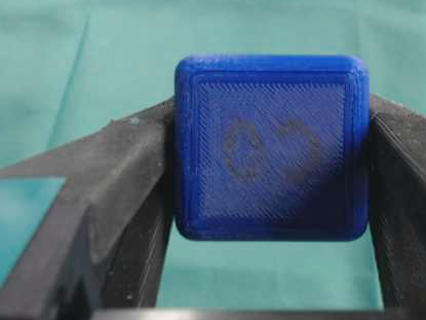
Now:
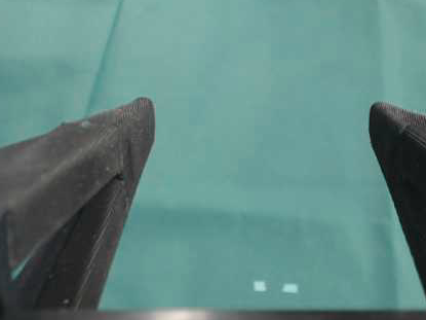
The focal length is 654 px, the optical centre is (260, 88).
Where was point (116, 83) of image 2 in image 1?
[78, 124]
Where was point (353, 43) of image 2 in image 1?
hidden
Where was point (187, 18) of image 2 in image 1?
[155, 50]
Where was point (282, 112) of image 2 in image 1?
hidden
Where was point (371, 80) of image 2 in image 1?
hidden
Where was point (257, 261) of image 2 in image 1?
out of view
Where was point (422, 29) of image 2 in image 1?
[405, 58]
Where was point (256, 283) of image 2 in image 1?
out of view
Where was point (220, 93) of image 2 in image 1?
hidden
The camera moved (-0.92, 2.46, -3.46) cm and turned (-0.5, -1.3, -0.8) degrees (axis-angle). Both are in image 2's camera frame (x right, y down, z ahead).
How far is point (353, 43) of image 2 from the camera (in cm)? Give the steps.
Match in image 1: hidden, so can't triangulate
Estimated depth ≈ 57.5 cm
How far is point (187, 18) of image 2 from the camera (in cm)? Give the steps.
Match in image 1: (155, 50)
Lens distortion: small
Corrected for the turn = (155, 50) rotated by (0.5, 1.3, 0.8) degrees = (171, 43)
Parallax in y = 43 - 18 = 25 px
Pixels from centre = 43 - 88 = -45 px
Depth = (focal length * move down - pixels from centre * move ahead) / parallax = (654 * 2.46 - (-45) * (-3.46)) / 25 = (1608.84 - 155.7) / 25 = 1453.14 / 25 = 58.1 cm
